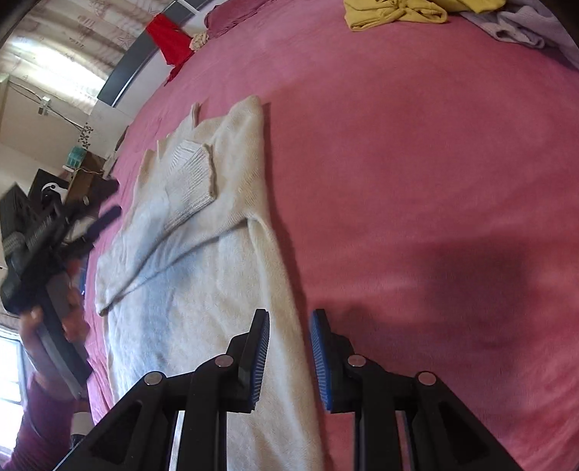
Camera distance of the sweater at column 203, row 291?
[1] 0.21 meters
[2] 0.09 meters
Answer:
[1] 0.21 meters
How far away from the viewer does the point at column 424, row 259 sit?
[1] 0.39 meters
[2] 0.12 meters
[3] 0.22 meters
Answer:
[2] 0.12 meters
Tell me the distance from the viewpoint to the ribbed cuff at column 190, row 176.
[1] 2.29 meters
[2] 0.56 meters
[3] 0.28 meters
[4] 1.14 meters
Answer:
[3] 0.28 meters
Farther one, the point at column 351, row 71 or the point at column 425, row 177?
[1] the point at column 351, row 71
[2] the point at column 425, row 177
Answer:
[1] the point at column 351, row 71
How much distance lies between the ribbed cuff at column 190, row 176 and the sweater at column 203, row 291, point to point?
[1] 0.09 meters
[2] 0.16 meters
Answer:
[2] 0.16 meters
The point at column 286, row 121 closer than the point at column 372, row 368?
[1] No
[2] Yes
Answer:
[1] No
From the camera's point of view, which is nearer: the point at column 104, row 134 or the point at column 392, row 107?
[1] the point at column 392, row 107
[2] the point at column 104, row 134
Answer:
[1] the point at column 392, row 107
